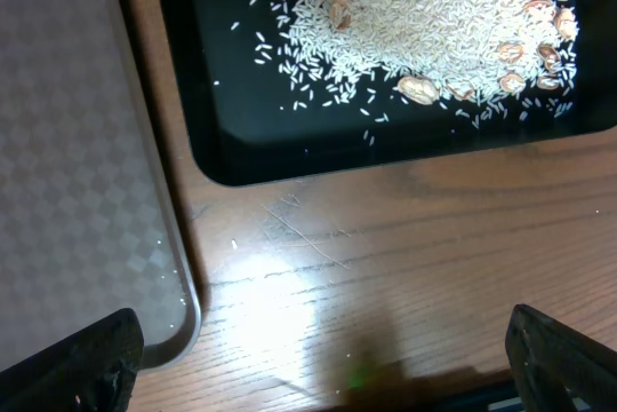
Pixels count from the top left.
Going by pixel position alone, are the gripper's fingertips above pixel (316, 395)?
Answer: Yes.
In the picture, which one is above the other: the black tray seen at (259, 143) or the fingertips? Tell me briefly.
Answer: The black tray seen at (259, 143) appears above the fingertips in the picture.
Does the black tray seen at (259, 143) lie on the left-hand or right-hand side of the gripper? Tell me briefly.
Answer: left
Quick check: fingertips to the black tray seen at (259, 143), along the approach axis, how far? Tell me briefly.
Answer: 18.2 cm ahead.
